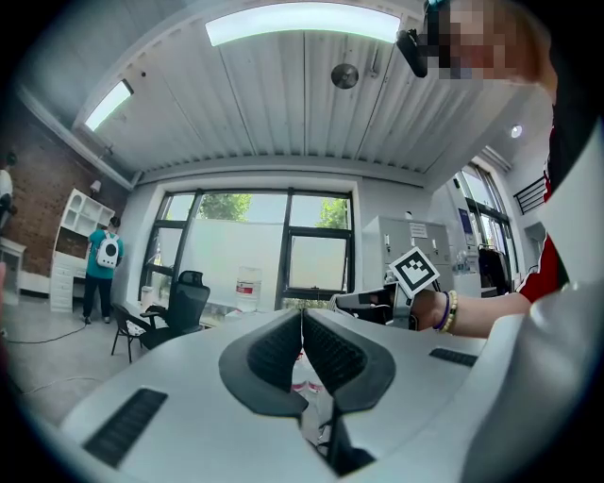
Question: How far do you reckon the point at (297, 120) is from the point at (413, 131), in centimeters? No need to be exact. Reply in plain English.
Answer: The distance separating the point at (297, 120) and the point at (413, 131) is roughly 159 centimeters.

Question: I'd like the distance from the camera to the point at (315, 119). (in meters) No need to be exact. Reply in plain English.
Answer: Measured from the camera, the point at (315, 119) is 1.48 meters away.

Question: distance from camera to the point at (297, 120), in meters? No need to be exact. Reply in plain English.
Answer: The camera sees the point at (297, 120) at a depth of 1.50 meters.

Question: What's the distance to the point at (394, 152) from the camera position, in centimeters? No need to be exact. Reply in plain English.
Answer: Seen from the camera, the point at (394, 152) lies at a depth of 179 centimeters.

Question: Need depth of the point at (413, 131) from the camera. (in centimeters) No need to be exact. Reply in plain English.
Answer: Along the camera's viewing axis, the point at (413, 131) is 137 centimeters out.

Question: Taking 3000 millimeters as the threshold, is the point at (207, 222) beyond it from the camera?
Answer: No.

